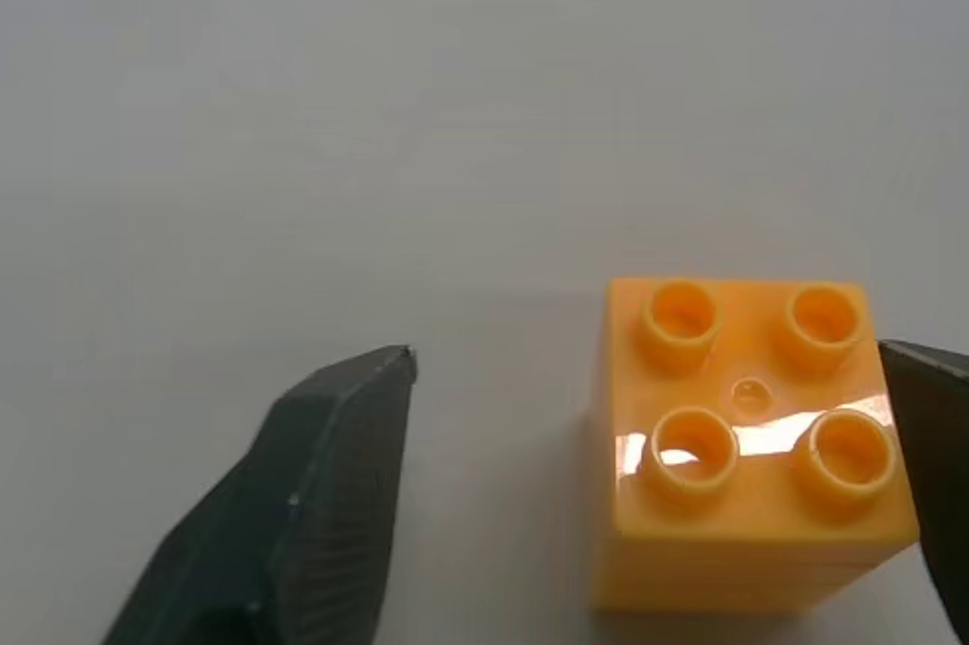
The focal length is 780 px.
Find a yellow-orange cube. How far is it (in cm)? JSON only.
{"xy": [752, 486], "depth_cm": 8.2}
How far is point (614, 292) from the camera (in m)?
0.09
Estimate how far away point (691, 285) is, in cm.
9.1
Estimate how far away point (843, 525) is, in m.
0.08
